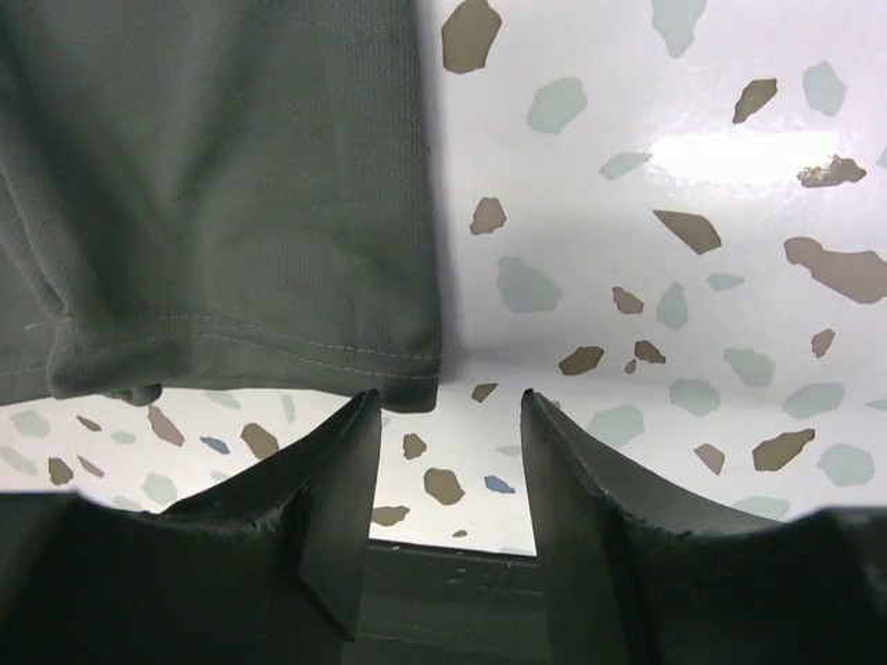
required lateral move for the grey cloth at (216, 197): Left.
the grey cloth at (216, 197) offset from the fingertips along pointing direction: 0.046 metres.
